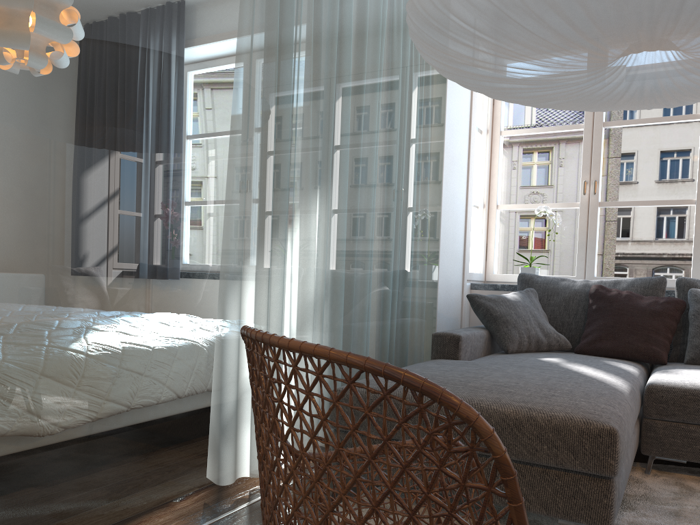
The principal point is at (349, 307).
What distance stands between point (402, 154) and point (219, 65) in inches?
54.8

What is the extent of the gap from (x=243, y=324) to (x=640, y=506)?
1.57m

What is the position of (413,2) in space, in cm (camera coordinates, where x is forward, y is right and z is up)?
(173, 18, 88)

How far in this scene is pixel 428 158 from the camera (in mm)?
3373

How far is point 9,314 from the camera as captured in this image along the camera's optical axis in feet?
4.34

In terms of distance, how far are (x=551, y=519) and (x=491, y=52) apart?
4.96ft

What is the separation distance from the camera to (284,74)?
7.06 feet

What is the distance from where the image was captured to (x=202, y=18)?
5.86 feet

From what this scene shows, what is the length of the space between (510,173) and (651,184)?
13.1m

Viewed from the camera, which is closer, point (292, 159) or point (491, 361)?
point (292, 159)

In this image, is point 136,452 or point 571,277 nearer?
point 136,452

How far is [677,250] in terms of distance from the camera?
174 feet

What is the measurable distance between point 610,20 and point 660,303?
212cm

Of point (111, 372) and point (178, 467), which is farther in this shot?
point (178, 467)

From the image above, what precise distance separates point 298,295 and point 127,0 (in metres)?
1.13

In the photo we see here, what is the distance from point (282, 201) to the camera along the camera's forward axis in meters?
2.19

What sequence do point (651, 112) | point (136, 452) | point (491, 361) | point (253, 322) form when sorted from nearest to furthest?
point (136, 452) → point (253, 322) → point (491, 361) → point (651, 112)

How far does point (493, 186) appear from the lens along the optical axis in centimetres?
439

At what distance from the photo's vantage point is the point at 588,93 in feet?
6.65

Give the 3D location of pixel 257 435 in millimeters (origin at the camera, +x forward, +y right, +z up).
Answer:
(962, -147, -202)

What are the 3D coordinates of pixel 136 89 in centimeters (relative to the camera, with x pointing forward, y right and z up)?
(159, -56, 57)

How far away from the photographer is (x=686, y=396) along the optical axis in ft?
8.17

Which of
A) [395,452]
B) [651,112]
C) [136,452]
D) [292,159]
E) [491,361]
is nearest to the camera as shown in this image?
[395,452]
